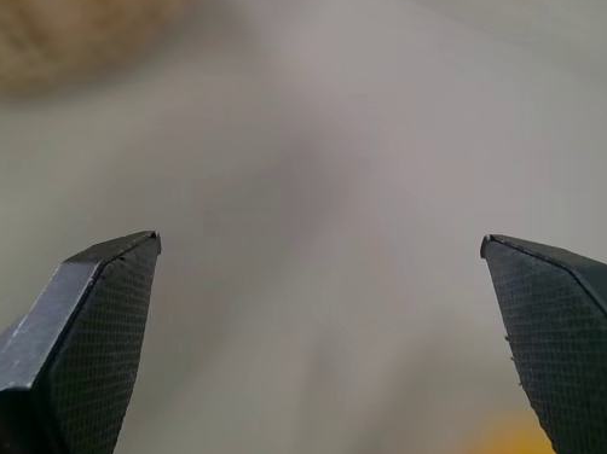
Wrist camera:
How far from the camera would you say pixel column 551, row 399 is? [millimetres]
around 80 millimetres

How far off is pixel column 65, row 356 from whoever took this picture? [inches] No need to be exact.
around 2 inches

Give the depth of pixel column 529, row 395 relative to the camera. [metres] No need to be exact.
around 0.09 metres

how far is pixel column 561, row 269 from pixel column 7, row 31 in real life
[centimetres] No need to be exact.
around 21 centimetres

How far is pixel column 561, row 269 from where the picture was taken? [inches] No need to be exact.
around 3 inches

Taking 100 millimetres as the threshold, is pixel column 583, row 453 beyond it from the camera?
no

